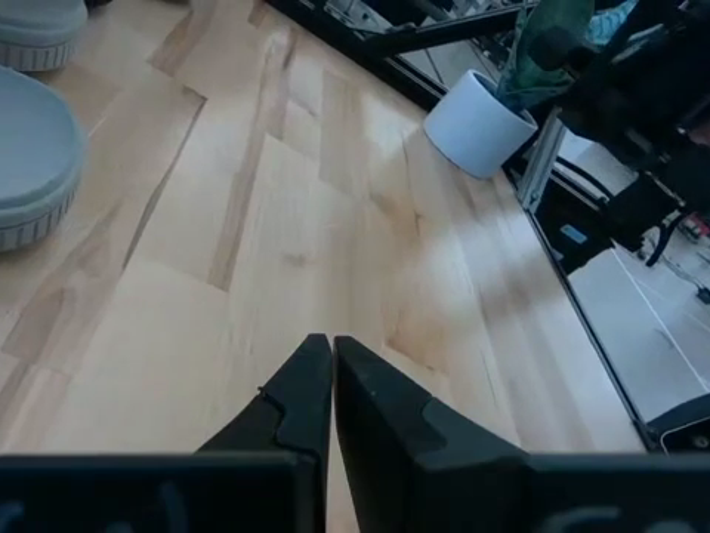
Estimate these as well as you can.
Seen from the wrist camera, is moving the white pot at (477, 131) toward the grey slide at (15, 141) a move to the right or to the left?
left
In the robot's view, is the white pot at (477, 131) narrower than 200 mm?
yep
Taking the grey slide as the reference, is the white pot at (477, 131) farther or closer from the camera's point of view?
farther
